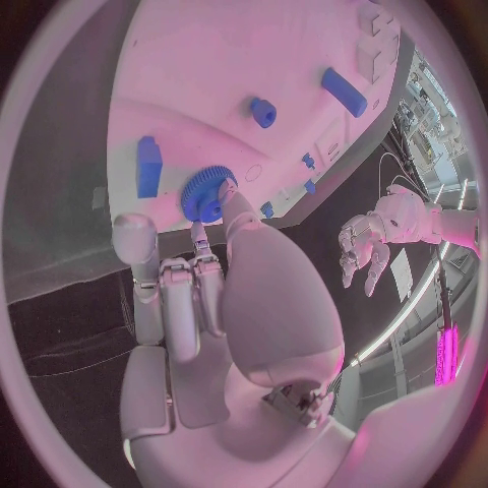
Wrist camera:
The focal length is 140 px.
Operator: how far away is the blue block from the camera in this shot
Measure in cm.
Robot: 5.7 centimeters
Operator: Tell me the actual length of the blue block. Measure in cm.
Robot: 3.1 centimeters
